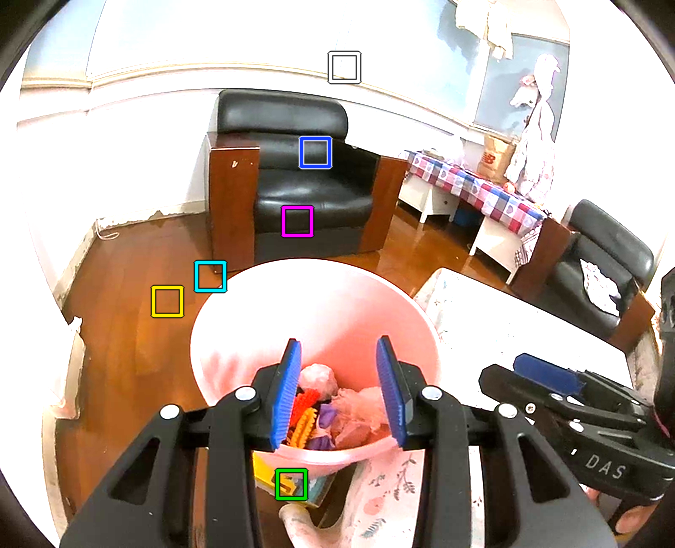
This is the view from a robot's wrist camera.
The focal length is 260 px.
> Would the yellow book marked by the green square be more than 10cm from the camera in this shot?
Yes
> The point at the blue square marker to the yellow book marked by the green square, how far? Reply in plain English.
About 145.4cm, straight-line.
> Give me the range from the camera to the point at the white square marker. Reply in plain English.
It's about 130.3cm away.
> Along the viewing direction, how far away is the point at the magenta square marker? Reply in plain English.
Maybe 103.2cm.
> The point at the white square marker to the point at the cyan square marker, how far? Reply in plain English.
About 152.8cm, straight-line.
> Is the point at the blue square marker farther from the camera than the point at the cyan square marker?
Yes
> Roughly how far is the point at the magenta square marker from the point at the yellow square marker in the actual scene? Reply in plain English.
Close to 61.6cm.
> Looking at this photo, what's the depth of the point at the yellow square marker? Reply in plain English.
Depth: 84.1cm.
